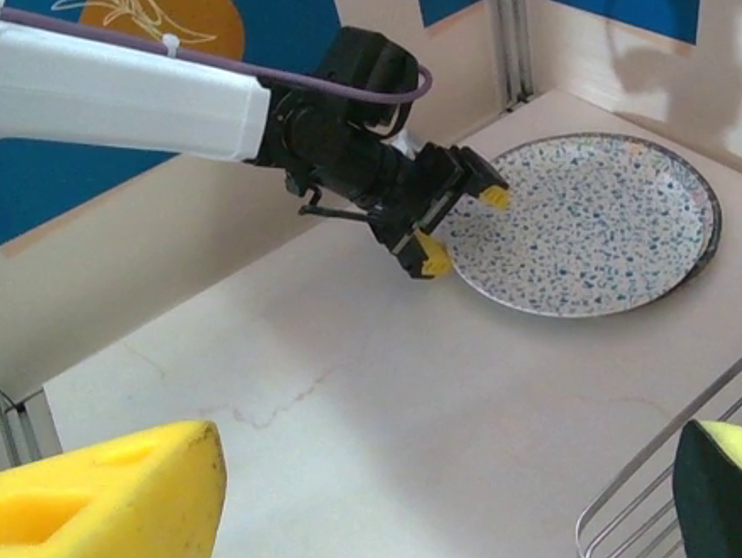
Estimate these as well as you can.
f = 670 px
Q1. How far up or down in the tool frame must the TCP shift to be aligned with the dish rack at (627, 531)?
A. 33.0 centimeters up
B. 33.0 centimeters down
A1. B

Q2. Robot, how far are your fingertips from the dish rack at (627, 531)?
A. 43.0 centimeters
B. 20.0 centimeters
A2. A

